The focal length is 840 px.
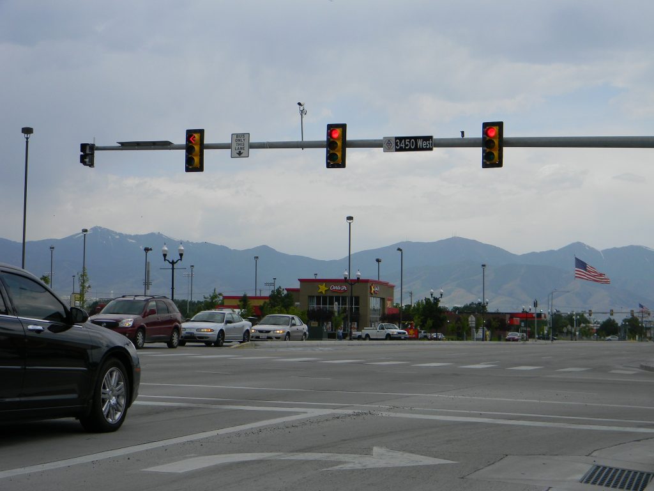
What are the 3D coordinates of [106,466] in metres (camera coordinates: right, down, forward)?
(-1.91, 1.91, 7.29)

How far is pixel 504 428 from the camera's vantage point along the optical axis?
10352 millimetres

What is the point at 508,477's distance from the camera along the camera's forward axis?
7074mm

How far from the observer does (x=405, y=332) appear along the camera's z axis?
7275 centimetres

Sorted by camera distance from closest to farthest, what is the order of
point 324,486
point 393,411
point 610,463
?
point 324,486 → point 610,463 → point 393,411

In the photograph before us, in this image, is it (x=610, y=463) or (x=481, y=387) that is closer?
(x=610, y=463)

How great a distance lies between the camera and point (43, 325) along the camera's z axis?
8250 mm

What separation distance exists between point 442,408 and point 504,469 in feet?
16.3

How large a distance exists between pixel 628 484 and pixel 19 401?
17.8ft

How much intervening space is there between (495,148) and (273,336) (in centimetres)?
2343

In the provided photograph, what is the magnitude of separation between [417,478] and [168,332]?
24.7 m

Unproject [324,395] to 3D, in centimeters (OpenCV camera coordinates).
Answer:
(-4, 252, 1421)

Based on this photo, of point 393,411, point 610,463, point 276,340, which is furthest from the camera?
point 276,340

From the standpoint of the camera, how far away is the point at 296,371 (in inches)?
798

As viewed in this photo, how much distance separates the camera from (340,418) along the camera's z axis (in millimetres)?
10938

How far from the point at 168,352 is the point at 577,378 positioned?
44.5 feet

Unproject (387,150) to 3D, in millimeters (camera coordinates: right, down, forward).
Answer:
(1657, -2577, 22906)

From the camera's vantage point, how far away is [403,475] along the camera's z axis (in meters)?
7.08

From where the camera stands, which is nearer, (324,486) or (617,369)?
(324,486)

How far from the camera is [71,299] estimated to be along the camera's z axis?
51.2 m

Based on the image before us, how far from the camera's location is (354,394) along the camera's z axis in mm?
14578

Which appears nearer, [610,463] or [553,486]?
[553,486]

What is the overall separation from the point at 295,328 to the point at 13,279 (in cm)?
3613
